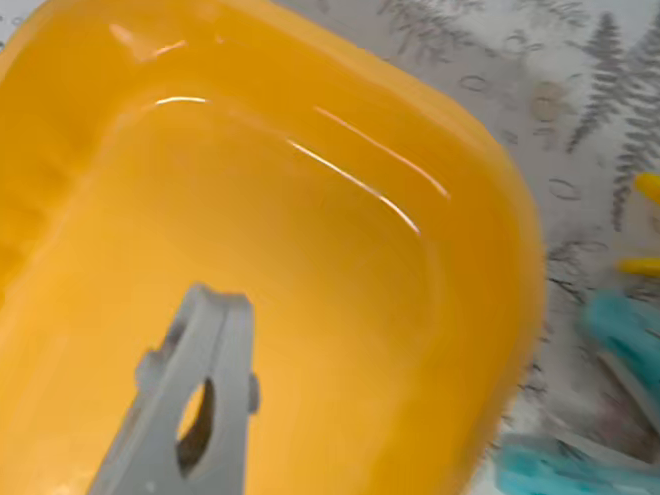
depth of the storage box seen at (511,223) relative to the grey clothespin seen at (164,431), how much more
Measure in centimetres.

8.9 centimeters

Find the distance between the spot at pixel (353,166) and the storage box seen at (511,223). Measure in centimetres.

7.4 centimeters

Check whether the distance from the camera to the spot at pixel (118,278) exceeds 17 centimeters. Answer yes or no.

Yes

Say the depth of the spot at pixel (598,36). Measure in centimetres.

25.4 centimeters

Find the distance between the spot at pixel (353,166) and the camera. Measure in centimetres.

24.2 centimeters

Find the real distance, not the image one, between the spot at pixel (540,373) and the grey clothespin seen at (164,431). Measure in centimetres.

17.3 centimeters

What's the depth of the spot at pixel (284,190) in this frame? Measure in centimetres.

24.3 centimeters

